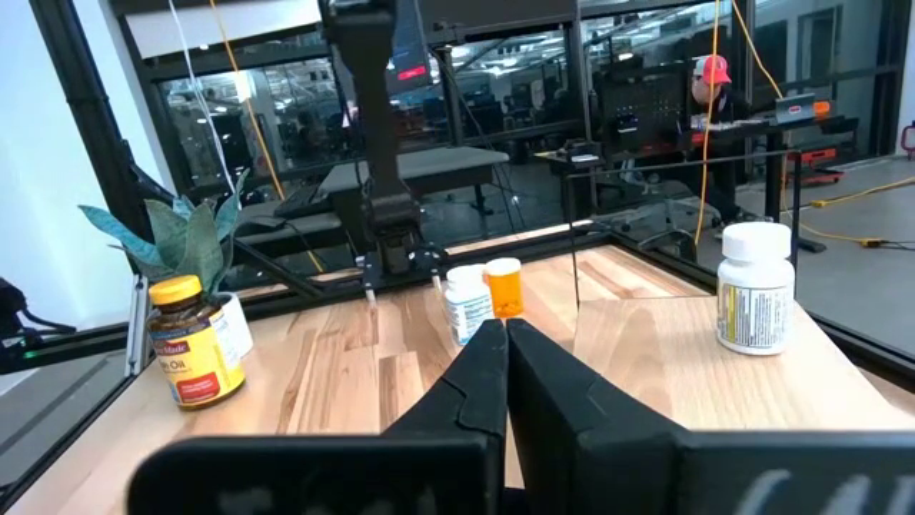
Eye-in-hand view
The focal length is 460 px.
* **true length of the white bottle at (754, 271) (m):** 0.10
